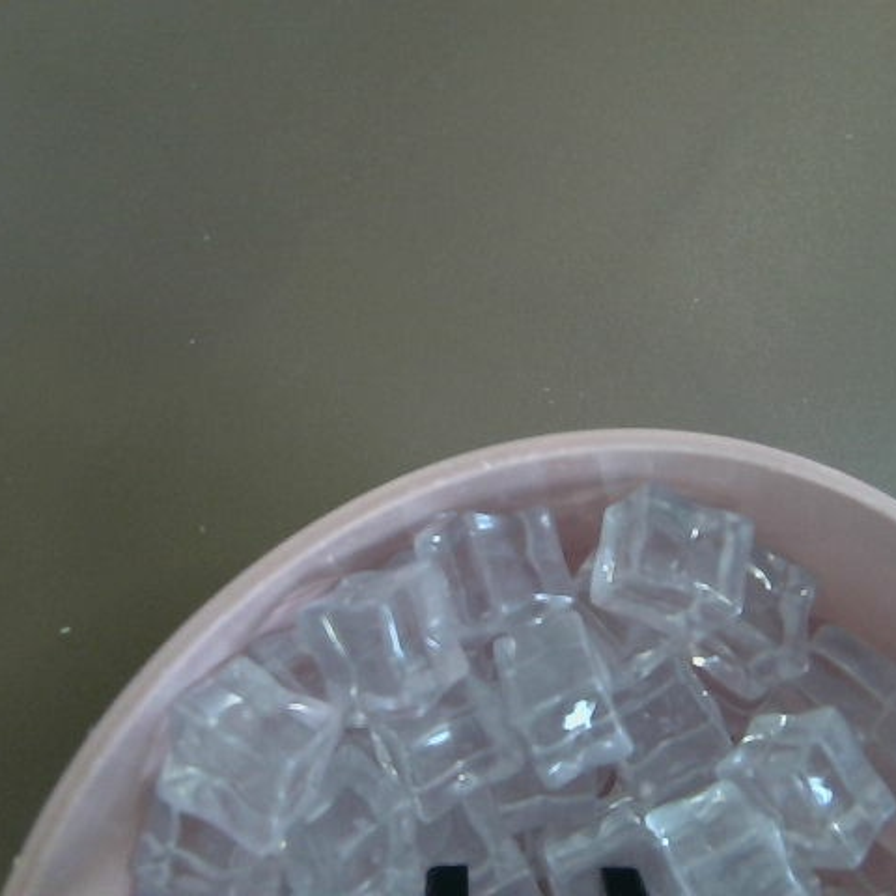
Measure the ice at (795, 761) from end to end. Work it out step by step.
Physical size ≈ 3.3 cm
Edges: (754, 720), (872, 839)
Size in the image = √((872 − 754)² + (839 − 720)²) = 168 px
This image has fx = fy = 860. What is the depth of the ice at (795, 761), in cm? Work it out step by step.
Depth = focal length × physical size ÷ size in the image = 860 × 3.3 ÷ 168 = 16.9 cm
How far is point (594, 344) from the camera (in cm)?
24.8
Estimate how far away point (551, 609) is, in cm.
17.4
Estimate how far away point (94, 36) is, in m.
0.23
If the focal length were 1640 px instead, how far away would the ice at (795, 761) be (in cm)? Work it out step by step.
Depth = focal length × physical size ÷ size in the image = 1640 × 3.3 ÷ 168 = 32.2 cm
